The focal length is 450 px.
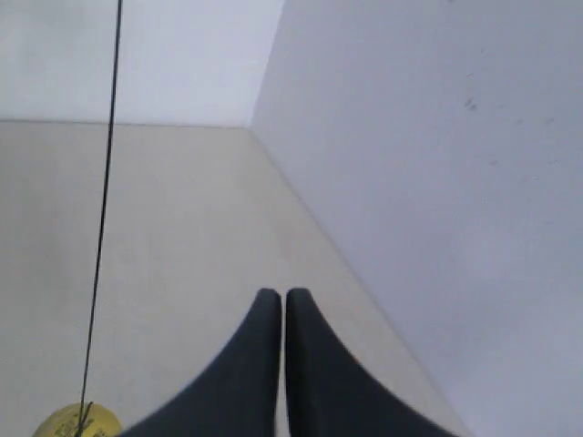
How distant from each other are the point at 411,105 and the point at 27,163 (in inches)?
24.03

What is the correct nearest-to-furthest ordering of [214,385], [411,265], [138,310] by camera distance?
[214,385] → [138,310] → [411,265]

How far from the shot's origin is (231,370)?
7.7 centimetres

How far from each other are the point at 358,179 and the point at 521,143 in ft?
0.925

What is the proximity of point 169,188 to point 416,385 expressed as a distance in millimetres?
504

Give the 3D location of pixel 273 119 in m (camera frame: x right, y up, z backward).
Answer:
(-0.036, 0.165, -0.974)

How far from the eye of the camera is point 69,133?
33.41 inches

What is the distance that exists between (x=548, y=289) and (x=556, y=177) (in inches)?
4.57

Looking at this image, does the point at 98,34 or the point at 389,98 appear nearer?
the point at 389,98

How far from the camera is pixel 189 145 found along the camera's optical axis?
941 mm

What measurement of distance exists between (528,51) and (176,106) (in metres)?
0.681

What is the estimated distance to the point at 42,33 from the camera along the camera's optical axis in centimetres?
74.4

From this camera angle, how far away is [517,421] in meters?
0.511

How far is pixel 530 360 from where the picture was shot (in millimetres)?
494

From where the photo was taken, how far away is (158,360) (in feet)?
1.684

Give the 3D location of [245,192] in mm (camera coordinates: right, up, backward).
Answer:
(-85, 6, -853)

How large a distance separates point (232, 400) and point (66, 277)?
22.79 inches

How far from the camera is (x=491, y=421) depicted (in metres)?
0.542

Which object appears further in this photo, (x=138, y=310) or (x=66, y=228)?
(x=66, y=228)

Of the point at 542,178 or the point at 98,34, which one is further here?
the point at 98,34

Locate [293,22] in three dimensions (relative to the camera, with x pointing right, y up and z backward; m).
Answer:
(0.007, 0.338, -0.879)

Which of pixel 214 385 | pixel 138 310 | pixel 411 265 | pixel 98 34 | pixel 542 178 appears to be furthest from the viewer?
pixel 98 34

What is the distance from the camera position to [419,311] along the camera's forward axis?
632 millimetres
